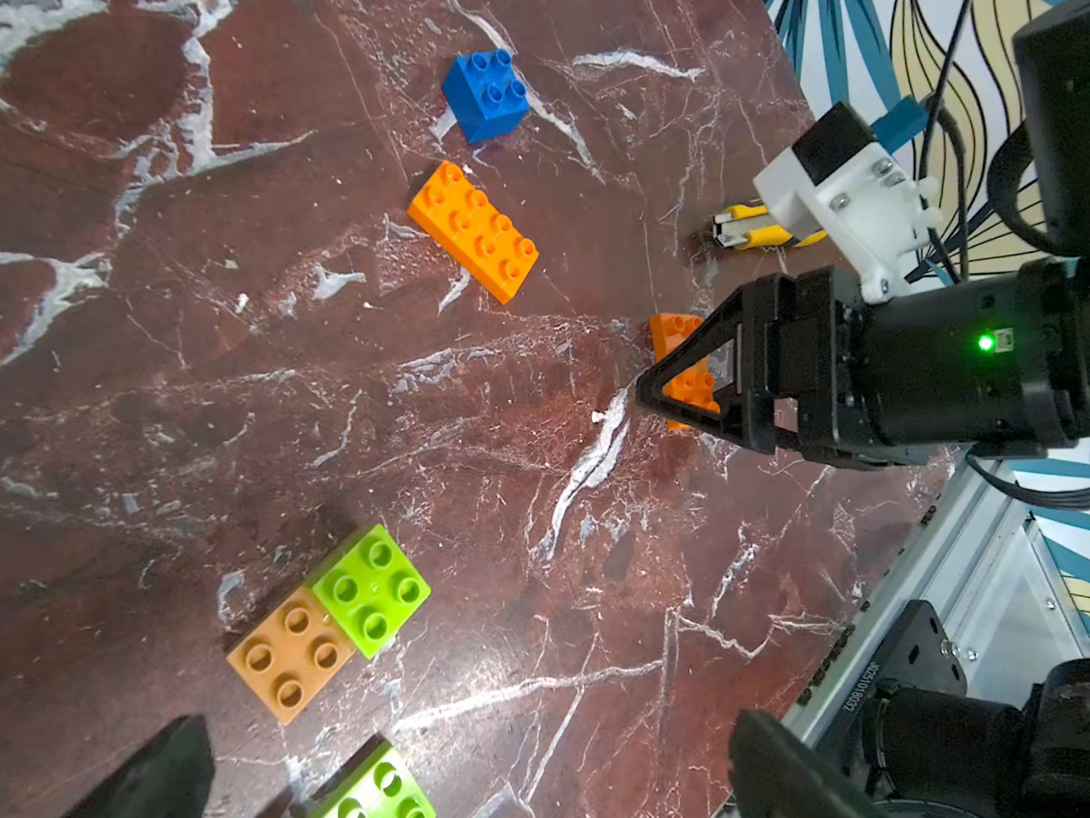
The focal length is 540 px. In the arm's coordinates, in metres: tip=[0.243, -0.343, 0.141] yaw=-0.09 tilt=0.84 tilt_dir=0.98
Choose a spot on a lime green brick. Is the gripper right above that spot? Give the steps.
Lime green brick: at (371, 587)
Where the gripper would land: (316, 653)
Error right in the image ≈ 0.014 m
Error up in the image ≈ 0.021 m
Image right, in the arm's axes = (cos(yaw), sin(yaw)) = (cos(-0.09), sin(-0.09)) = (0.996, -0.090)
Image up, in the arm's axes = (-sin(yaw), cos(yaw)) = (0.090, 0.996)
Move = error right · image right + error up · image up = 0.014 · (0.996, -0.090) + 0.021 · (0.090, 0.996) = (0.016, 0.020) m
Target = tip + move = (0.243, -0.343) + (0.016, 0.020) = (0.259, -0.323) m
Length of the move = √(0.016² + 0.020²) = 0.026 m
Lined up (within 0.02 m)? 0.026 ≥ 0.02, so no
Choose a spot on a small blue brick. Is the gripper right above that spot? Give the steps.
Small blue brick: at (483, 90)
Where the gripper would land: (316, 653)
Error right in the image ≈ 0.063 m
Error up in the image ≈ 0.245 m
Image right, in the arm's axes = (cos(yaw), sin(yaw)) = (cos(-0.09), sin(-0.09)) = (0.996, -0.090)
Image up, in the arm's axes = (-sin(yaw), cos(yaw)) = (0.090, 0.996)
Move = error right · image right + error up · image up = 0.063 · (0.996, -0.090) + 0.245 · (0.090, 0.996) = (0.085, 0.238) m
Target = tip + move = (0.243, -0.343) + (0.085, 0.238) = (0.328, -0.105) m
Length of the move = √(0.085² + 0.238²) = 0.253 m
Lined up (within 0.02 m)? 0.253 ≥ 0.02, so no
